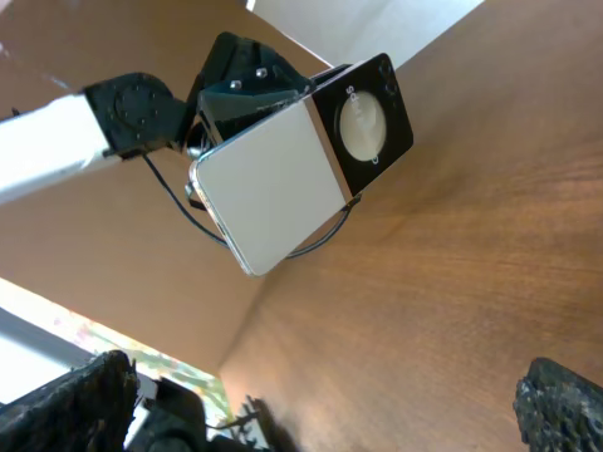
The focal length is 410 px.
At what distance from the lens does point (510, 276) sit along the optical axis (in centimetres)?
29.7

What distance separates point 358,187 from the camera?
0.265 metres

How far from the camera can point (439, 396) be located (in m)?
0.301

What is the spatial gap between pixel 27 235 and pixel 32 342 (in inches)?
26.17

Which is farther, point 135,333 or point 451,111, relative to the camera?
point 135,333

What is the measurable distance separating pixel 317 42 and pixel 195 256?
60.7cm

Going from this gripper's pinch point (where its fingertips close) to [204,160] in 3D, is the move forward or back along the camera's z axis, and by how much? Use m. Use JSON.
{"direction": "forward", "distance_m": 0.116}

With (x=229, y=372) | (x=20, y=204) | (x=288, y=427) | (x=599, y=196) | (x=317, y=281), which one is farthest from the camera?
(x=20, y=204)

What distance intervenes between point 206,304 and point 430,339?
0.739 meters

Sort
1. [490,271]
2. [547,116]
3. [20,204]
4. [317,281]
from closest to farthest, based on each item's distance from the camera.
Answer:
[490,271] < [547,116] < [317,281] < [20,204]

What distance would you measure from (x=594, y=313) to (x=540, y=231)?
0.084 m

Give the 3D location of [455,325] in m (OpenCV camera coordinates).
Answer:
(0.126, 0.081, 0.324)

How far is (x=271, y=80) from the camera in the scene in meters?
0.280

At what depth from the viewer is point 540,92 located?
0.382 m

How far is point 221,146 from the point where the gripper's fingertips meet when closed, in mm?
151

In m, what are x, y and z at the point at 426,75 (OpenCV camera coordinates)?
(0.228, -0.273, 0.724)

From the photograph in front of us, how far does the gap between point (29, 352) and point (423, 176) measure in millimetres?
451

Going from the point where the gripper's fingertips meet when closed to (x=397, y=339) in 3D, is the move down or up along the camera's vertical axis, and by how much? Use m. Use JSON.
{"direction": "down", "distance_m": 0.074}

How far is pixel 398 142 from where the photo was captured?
28.6 cm

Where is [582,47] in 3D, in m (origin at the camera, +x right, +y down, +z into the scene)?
(0.264, -0.168, 0.360)

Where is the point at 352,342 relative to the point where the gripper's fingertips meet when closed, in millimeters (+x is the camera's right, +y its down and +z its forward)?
(52, 97, 366)

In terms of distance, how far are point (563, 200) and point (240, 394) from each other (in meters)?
0.611

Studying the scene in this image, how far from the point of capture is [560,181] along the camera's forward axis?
0.300 m

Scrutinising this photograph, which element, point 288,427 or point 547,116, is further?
point 288,427

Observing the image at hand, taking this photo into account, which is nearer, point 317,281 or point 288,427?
point 288,427

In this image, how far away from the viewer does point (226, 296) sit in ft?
3.285

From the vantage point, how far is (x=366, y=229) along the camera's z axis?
1.971 feet
